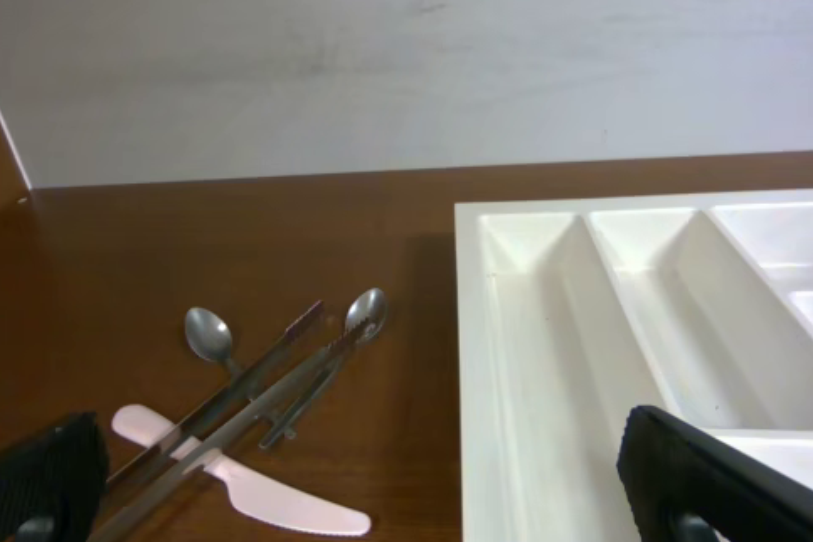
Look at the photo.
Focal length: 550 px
(1) Identify whether the end effector should move up or down in the wrist image to point at the white plastic utensil near (266, 499).
A) up
B) down
Solution: B
(2) how far left-right is the white plastic utensil near (266, 499) relative to the hand
A) right 5.0 centimetres
B) left 5.0 centimetres
Solution: B
(3) how far ahead along the gripper direction is the white plastic utensil near (266, 499)
A) 6.5 centimetres
B) 11.8 centimetres
Solution: B
